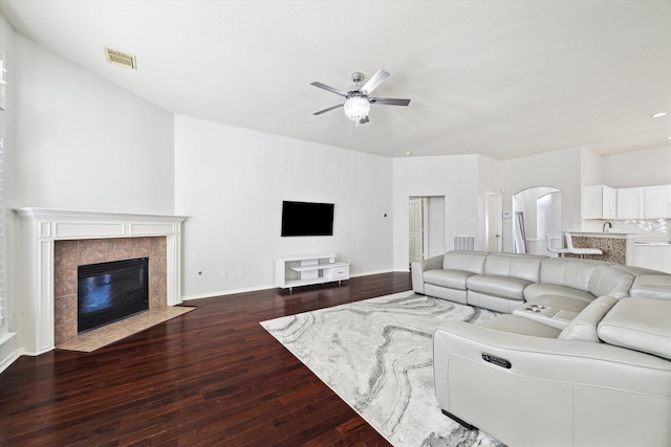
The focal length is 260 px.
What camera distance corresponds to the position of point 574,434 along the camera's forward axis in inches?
47.7

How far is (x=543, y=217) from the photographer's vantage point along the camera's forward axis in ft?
25.8

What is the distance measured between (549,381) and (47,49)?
4.92 m

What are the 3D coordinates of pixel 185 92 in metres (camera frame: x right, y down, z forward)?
(-1.95, -1.70, 3.41)

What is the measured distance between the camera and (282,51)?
2543 mm

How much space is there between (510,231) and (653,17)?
5778 millimetres

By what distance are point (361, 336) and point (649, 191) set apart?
7.66 meters

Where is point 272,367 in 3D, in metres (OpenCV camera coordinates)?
(-0.55, 1.26, 2.30)

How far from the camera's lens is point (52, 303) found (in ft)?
8.61

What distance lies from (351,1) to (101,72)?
3042 mm

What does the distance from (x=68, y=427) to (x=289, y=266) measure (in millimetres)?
3670

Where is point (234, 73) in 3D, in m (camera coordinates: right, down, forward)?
(-1.13, -1.68, 2.95)

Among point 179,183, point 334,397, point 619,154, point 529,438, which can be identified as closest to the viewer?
point 529,438

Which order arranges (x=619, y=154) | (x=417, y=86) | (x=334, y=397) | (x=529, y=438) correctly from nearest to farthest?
(x=529, y=438) → (x=334, y=397) → (x=417, y=86) → (x=619, y=154)

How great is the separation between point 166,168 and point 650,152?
10154mm

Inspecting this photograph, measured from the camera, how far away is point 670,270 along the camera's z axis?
5176mm

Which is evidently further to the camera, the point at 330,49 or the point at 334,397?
the point at 330,49

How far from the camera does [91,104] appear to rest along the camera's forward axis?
306cm

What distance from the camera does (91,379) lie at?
2.11m

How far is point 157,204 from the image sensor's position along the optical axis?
386 centimetres

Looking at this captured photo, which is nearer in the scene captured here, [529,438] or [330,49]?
[529,438]

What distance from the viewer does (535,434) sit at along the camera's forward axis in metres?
1.30
